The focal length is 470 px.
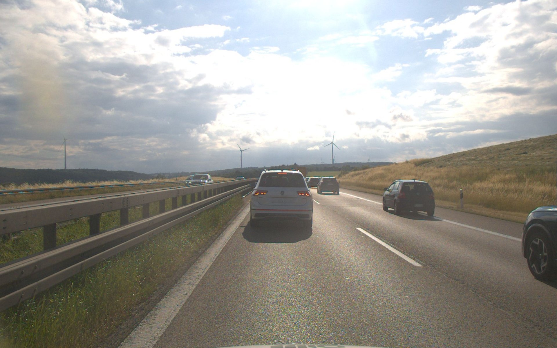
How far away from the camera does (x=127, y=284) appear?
5403 millimetres

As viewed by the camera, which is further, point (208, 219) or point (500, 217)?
point (500, 217)

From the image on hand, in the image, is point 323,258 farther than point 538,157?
No

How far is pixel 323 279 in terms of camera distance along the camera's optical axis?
6.98 m

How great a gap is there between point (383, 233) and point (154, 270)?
7.65 metres

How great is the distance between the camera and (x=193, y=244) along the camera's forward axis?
9562mm

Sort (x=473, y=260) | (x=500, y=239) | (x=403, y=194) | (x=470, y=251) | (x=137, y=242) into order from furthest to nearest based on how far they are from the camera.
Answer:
(x=403, y=194)
(x=500, y=239)
(x=470, y=251)
(x=473, y=260)
(x=137, y=242)

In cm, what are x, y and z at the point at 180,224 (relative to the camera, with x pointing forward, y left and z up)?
(1106, 242, -120)

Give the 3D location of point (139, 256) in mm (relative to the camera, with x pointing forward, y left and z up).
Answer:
(6683, 2050, -1157)

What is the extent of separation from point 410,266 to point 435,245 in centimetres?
293

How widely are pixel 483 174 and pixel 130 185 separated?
39.2 m

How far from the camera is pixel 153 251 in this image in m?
7.22

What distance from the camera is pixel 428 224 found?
1567 centimetres

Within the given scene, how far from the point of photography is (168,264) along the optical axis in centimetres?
743

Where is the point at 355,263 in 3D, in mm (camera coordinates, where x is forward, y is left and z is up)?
(8240, -1276, -1552)

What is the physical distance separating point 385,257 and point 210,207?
299 inches

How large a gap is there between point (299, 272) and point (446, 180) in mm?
47879

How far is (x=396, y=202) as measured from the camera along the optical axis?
20150 millimetres

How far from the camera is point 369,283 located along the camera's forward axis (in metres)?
6.81

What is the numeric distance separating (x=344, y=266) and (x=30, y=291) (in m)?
5.30

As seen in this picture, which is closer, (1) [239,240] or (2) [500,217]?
(1) [239,240]

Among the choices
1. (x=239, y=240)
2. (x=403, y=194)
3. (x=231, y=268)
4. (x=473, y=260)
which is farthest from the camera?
(x=403, y=194)

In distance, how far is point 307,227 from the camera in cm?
1279
